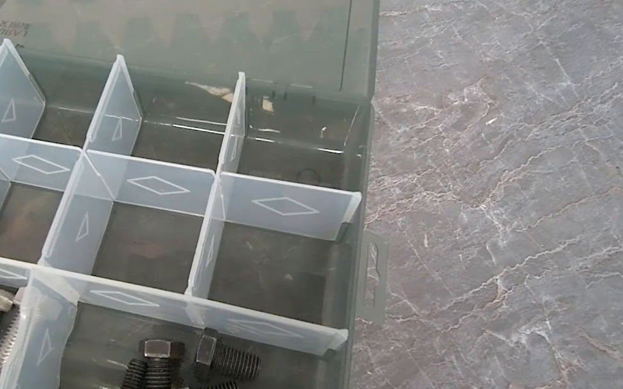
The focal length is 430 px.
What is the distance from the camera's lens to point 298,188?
219mm

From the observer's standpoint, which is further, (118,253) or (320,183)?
(320,183)

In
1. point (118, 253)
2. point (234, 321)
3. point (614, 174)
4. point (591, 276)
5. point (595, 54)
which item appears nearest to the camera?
point (234, 321)

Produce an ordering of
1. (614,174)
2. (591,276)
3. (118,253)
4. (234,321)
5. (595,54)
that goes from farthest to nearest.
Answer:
1. (595,54)
2. (614,174)
3. (591,276)
4. (118,253)
5. (234,321)

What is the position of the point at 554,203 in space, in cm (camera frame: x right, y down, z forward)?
(14.6, 0.7, 30.2)

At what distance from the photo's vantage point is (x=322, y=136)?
0.945 feet

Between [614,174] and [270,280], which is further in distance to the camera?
[614,174]

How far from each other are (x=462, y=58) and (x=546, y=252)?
0.145m

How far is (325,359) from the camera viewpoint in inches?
8.93

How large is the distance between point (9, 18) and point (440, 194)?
13.49 inches

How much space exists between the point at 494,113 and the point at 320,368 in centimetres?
20.7

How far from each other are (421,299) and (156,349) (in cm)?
15.2

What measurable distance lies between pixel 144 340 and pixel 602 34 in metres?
0.383

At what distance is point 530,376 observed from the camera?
248 mm

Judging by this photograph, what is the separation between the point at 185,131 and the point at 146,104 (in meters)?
0.030

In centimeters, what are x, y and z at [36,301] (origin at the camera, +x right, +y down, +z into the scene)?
(-12.8, 4.6, 17.7)

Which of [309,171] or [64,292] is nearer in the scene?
[64,292]

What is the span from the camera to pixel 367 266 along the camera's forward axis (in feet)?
0.869

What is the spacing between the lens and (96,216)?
23.4cm

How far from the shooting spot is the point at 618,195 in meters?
0.310

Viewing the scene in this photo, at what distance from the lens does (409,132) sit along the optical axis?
31.5cm

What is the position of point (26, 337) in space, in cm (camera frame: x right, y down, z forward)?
(-12.9, 6.0, 17.0)

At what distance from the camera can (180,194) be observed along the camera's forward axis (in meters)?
0.240
